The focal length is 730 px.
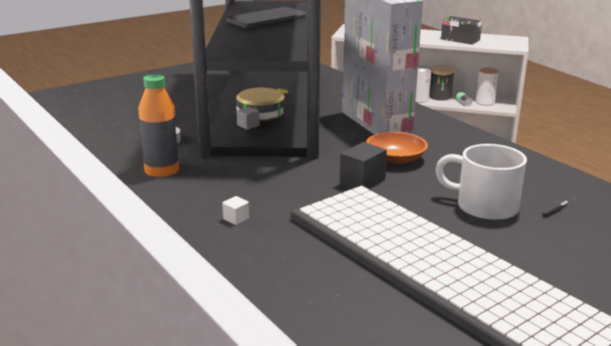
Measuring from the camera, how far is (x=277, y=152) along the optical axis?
118.3 centimetres

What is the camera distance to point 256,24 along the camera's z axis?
1.302 m

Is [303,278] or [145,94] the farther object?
[145,94]

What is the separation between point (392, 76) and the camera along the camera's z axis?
120.1 cm

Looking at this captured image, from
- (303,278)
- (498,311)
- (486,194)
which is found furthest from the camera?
(486,194)

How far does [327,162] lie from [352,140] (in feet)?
0.336

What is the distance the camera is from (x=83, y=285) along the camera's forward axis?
0.518m

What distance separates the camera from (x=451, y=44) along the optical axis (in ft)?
8.205

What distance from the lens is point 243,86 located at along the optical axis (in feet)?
4.757

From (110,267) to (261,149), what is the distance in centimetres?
73.9

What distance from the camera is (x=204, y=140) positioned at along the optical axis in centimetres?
116.5

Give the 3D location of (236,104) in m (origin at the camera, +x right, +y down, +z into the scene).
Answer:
(-0.127, -0.126, 1.357)

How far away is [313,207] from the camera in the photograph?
999 millimetres

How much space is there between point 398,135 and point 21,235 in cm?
69.3

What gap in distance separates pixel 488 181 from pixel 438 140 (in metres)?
0.278

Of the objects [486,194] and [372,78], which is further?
[372,78]

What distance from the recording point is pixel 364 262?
89.1 cm

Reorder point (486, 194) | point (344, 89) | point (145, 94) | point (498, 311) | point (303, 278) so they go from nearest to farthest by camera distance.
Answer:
point (498, 311) < point (303, 278) < point (486, 194) < point (145, 94) < point (344, 89)

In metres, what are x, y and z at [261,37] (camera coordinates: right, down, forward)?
(-0.074, -0.228, 1.238)

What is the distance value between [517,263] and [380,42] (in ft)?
1.507

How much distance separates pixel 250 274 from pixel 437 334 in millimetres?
234

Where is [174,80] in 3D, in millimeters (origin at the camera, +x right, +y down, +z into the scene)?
(-275, -194, 1537)

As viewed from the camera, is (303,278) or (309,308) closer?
(309,308)
